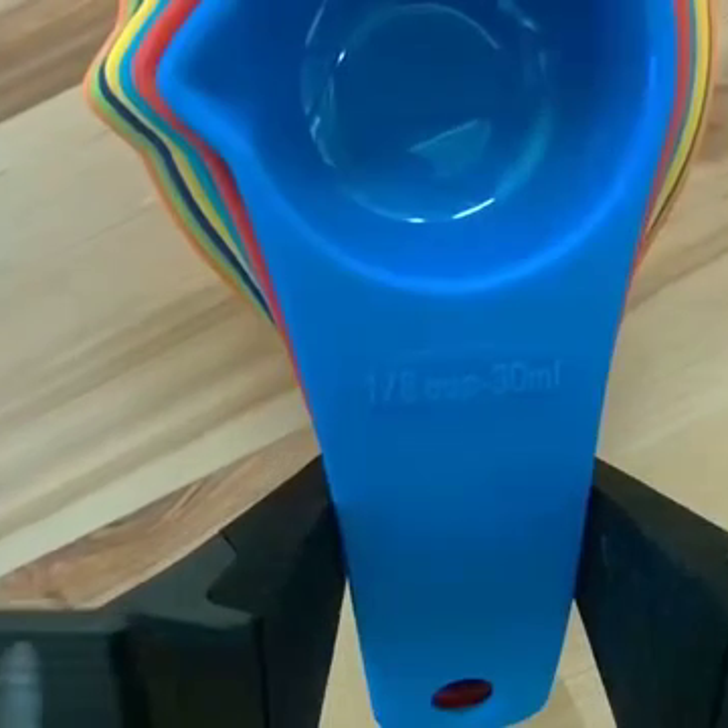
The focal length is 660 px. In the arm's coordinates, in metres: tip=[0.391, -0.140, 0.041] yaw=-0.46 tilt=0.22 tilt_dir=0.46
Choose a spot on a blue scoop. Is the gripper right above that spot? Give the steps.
Blue scoop: at (435, 132)
Where the gripper would land: (463, 483)
Offset right in the picture ≈ -0.008 m
Offset up in the picture ≈ 0.053 m
Picture right, in the arm's axes = (cos(yaw), sin(yaw)) = (cos(-0.46), sin(-0.46)) = (0.896, -0.444)
Picture up, in the arm's axes = (-sin(yaw), cos(yaw)) = (0.444, 0.896)
Move = offset right * picture right + offset up * picture up = -0.008 * (0.896, -0.444) + 0.053 * (0.444, 0.896) = (0.016, 0.051) m
Goal = tip + move = (0.391, -0.140) + (0.016, 0.051) = (0.407, -0.089) m
Length of the move = sqrt(0.016^2 + 0.051^2) = 0.053 m
Lined up (within 0.02 m)? 0.053 >= 0.02, so no
